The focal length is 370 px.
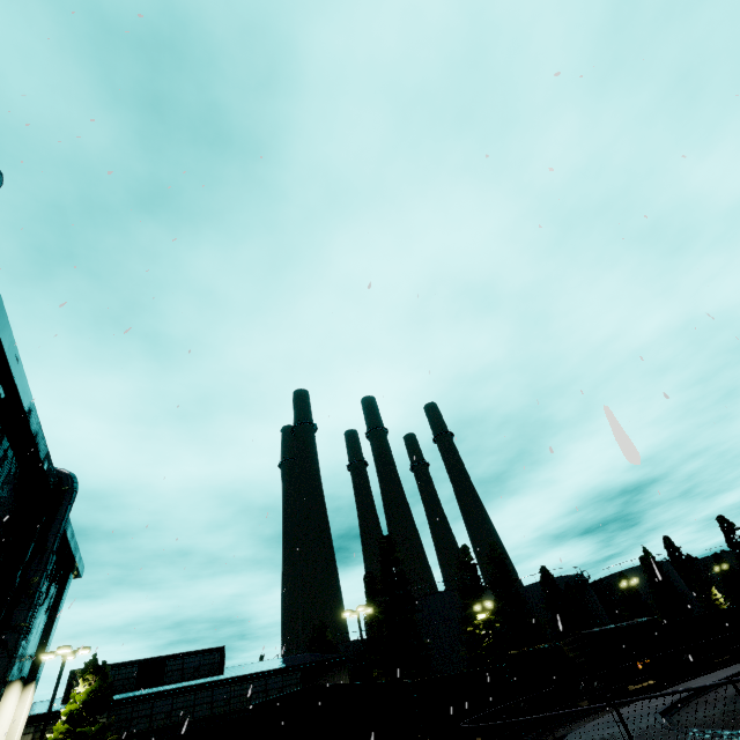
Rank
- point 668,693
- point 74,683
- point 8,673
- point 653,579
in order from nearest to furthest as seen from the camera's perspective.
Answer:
1. point 668,693
2. point 8,673
3. point 74,683
4. point 653,579

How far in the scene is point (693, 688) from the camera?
420cm

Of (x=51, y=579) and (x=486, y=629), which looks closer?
(x=51, y=579)

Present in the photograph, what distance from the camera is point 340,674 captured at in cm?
3086

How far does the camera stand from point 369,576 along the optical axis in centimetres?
4794

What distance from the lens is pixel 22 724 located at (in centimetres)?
2133

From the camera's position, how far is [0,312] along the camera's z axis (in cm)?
1303

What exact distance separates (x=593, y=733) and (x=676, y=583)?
6202 cm

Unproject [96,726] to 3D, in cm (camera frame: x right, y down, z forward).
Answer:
(-1569, 2047, 2123)

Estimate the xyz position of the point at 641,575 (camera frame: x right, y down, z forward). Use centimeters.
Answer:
(4676, 3540, 6381)

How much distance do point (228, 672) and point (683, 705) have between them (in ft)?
110

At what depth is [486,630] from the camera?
1528 inches

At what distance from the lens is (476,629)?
39125 mm

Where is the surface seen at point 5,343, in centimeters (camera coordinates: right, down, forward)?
(-1338, -95, 1357)

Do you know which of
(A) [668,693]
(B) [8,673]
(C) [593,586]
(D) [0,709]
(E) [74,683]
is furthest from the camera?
(C) [593,586]

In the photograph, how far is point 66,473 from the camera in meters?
20.8

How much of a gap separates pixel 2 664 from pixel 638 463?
24.0m

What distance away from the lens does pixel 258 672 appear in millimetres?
28969

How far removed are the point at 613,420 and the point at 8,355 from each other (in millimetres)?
19222

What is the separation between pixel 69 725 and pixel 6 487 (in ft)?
52.1

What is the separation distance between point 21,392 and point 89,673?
66.0ft

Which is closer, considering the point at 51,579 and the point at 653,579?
the point at 51,579

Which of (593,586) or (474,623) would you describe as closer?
(474,623)
